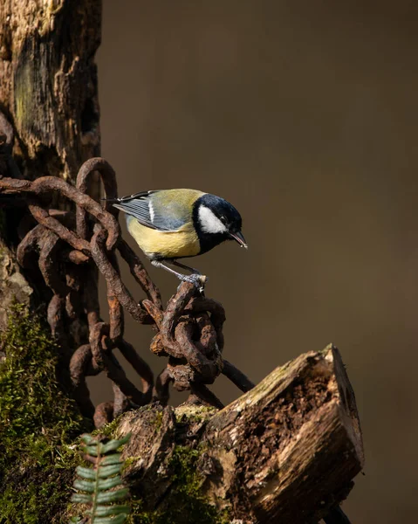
Question: Which object has the greater depth, pixel (206,240) or the wooden log at (256,445)?
Answer: Pixel (206,240)

Question: how far away is pixel (59,105) from the camera in this shot
Roughly is fine.
Answer: 42 inches

Question: Distance of the wooden log at (256,445) relative to the rusted metal link at (116,279)? Roughly is fine.
Answer: 9 inches

Question: Can you tell how far the rusted metal link at (116,279) is from the camera? Roughly is fine.
Answer: 37 inches

Question: what is distance of pixel (21,215) to the camera
Roughly is fine.
Answer: 40 inches

Question: What depth would a depth sensor at the camera report for pixel (83,214)? Roughly is fine.
Answer: 38 inches

Question: Distance from pixel (83,214) to pixel (21,215)? Roughly is fine.
Answer: 4 inches

